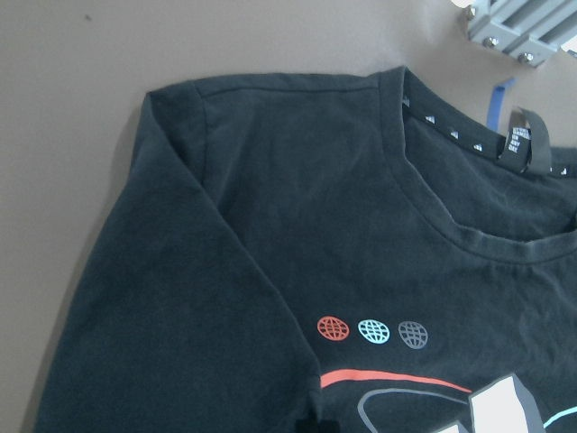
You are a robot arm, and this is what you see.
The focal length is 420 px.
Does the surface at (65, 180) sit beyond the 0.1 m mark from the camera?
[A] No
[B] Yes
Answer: B
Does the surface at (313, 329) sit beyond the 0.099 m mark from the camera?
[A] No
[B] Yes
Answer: B
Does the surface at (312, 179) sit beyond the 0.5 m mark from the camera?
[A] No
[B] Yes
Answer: A
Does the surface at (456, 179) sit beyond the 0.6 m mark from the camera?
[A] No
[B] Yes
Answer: A
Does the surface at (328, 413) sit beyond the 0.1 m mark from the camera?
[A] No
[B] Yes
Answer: B
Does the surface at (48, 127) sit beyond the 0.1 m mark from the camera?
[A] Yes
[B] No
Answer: A
